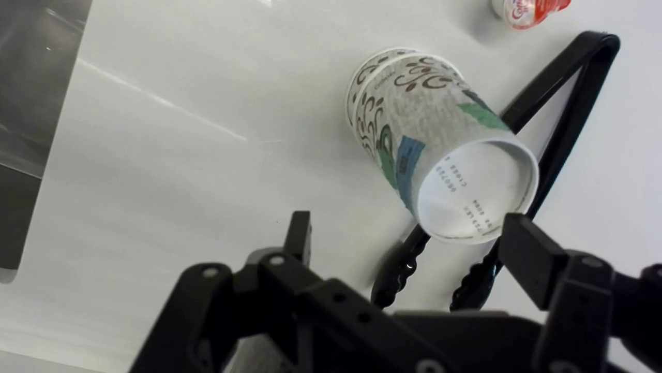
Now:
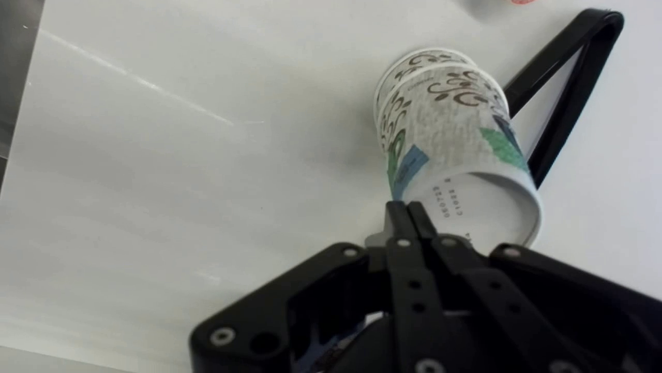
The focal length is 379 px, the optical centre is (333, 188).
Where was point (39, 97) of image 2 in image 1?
[72, 120]
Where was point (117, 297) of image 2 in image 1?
[138, 309]
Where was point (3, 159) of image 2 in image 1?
[38, 179]
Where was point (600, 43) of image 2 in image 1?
[599, 63]
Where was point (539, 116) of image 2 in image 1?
[542, 131]
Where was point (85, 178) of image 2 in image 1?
[112, 194]
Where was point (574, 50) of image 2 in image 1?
[574, 70]
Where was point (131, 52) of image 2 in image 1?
[159, 78]
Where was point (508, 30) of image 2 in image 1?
[511, 52]
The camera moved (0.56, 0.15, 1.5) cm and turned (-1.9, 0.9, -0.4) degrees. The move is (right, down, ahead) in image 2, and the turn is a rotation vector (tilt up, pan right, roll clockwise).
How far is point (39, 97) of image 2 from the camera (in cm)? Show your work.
In image 1: (72, 120)
Lens distortion: small
Without the rotation = (72, 120) rotated by (1.9, -0.9, 0.4) degrees = (62, 104)
Disparity in x = 62 − 39 = 23 px
Pixels from centre = 62 − 333 = -271 px
Depth = (focal length × move right − pixels from centre × move ahead) ÷ disparity = (379 × 0.56 − (-271) × 1.5) ÷ 23 = (212.24 − (-406.5)) ÷ 23 = 618.74 ÷ 23 = 26.9 cm
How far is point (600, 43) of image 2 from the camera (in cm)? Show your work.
In image 1: (599, 63)
Lens distortion: small
Without the rotation = (599, 63) rotated by (1.9, -0.9, 0.4) degrees = (594, 52)
Disparity in y = 52 − 43 = 9 px, too small to triangulate
Estimated depth ≈ 27.4 cm
